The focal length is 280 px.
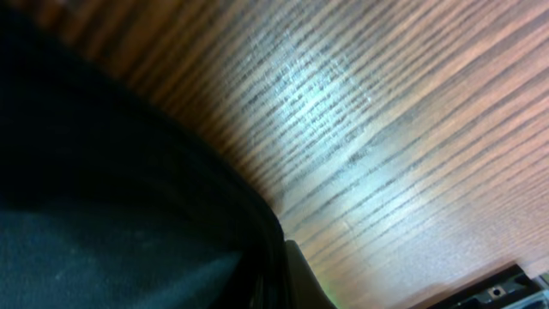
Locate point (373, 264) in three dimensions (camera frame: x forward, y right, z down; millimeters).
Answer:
(147, 54, 59)

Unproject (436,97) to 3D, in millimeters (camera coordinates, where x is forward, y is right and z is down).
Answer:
(84, 50, -17)

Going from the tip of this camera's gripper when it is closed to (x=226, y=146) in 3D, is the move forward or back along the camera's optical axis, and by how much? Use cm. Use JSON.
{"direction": "back", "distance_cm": 1.7}

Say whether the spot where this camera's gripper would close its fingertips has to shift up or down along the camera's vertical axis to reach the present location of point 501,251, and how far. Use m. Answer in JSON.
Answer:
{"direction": "down", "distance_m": 0.029}

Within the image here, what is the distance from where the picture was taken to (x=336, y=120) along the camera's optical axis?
0.081m

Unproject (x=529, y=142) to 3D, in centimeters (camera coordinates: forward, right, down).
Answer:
(10.9, 10.2, -0.4)

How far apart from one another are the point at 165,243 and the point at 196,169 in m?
0.038

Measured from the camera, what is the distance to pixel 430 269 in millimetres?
170

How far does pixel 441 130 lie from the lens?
9.4 centimetres

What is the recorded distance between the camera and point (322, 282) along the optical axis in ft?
0.483

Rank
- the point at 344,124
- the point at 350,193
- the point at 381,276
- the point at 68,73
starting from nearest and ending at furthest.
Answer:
the point at 68,73 < the point at 344,124 < the point at 350,193 < the point at 381,276

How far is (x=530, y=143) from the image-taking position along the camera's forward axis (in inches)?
4.35

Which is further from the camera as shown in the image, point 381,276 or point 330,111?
point 381,276

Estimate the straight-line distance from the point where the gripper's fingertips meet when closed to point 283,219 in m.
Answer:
0.015

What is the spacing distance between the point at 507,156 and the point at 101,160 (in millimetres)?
148

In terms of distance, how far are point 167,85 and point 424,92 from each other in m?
0.072

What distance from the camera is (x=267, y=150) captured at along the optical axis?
0.271 ft

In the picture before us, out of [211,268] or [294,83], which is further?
[211,268]

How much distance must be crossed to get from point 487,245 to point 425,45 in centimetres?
15.4

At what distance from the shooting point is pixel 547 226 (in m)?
0.167

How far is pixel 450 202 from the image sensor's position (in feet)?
0.411

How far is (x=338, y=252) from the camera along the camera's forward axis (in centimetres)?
13.1

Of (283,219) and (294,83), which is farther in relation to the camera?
(283,219)

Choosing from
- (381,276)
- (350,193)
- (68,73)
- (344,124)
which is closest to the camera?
(68,73)

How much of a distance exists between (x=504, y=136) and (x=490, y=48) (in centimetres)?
4.4

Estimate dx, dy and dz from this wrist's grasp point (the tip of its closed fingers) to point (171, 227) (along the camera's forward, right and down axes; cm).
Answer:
(0.3, -3.5, -0.9)

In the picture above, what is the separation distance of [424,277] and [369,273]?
5.1cm
